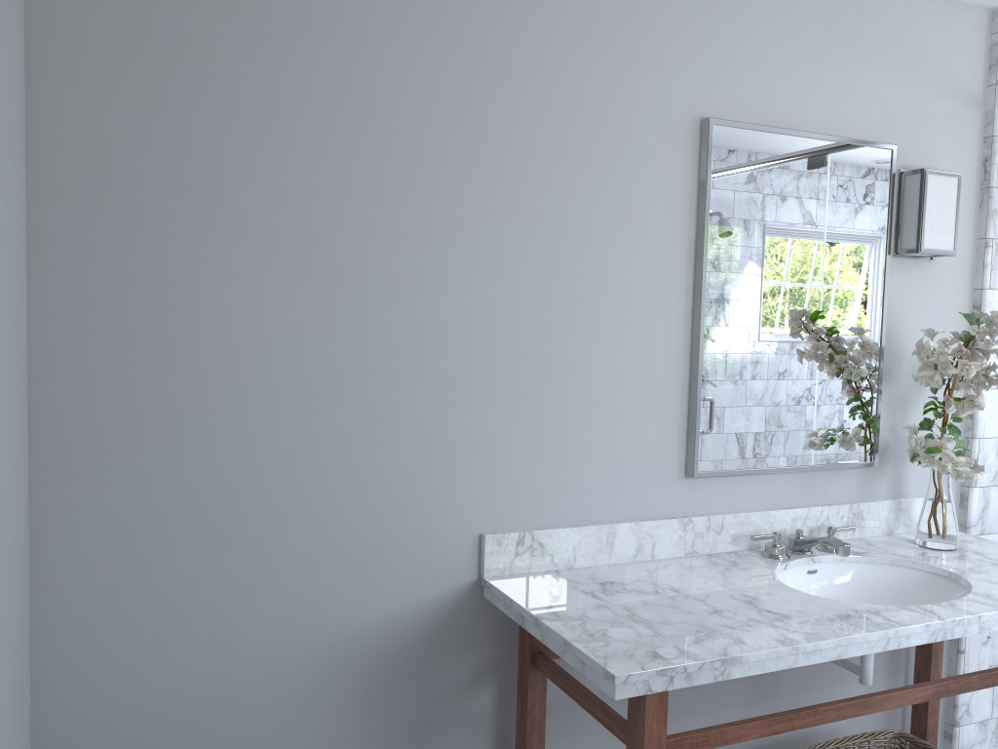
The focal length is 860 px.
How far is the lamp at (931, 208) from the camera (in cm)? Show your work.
Opposite edges: (929, 169), (929, 258)
True size: about 27.2 cm
Size in pixels = 258 - 169 = 89 px
Depth = focal length * true size / size in pixels = 860 * 27.2 / 89 = 262.8 cm
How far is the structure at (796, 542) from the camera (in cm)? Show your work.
Opposite edges: (755, 535), (846, 531)
True size: about 26.0 cm
Size in pixels = sqrt((846 - 755)^2 + (535 - 531)^2) = 91 px
Depth = focal length * true size / size in pixels = 860 * 26.0 / 91 = 245.7 cm
